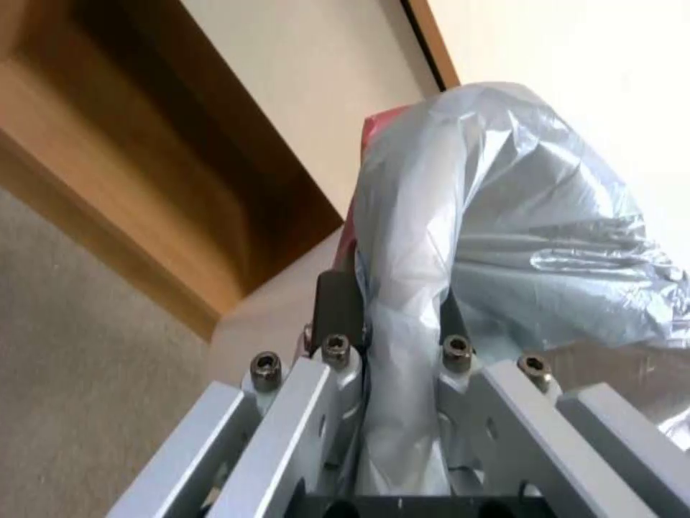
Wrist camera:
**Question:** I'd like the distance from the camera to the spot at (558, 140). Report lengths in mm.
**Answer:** About 129mm.

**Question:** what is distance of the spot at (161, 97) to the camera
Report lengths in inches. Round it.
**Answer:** About 21in.

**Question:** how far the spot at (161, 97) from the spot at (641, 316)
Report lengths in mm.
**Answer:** About 605mm.

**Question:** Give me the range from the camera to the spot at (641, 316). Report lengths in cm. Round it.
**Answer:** About 15cm.

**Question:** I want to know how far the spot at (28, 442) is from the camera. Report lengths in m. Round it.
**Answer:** About 0.32m.

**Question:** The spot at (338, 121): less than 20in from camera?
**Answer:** Yes.

